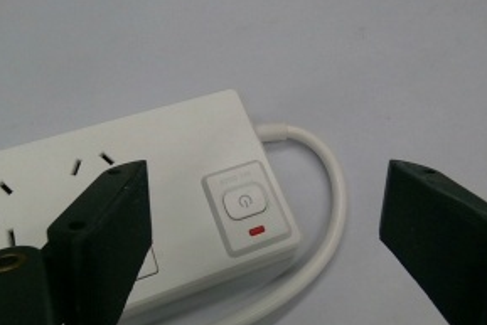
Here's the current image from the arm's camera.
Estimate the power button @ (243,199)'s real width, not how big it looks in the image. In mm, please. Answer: 17 millimetres.
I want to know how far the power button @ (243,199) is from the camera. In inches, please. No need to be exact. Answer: 6 inches.
